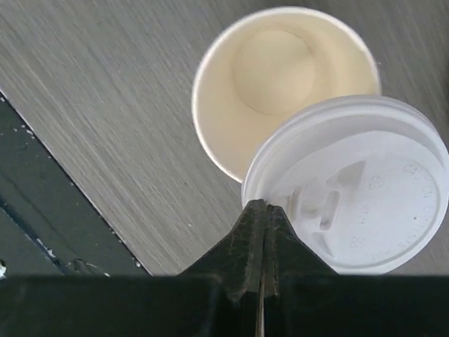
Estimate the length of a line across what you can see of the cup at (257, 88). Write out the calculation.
Actual span ~ 8.2 cm
Edges: (196, 128), (351, 29)
Span in pixels = sqrt((351 - 196)**2 + (128 - 29)**2) = 184 px
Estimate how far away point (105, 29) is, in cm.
26.5
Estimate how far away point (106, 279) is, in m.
0.034
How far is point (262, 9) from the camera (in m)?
0.265
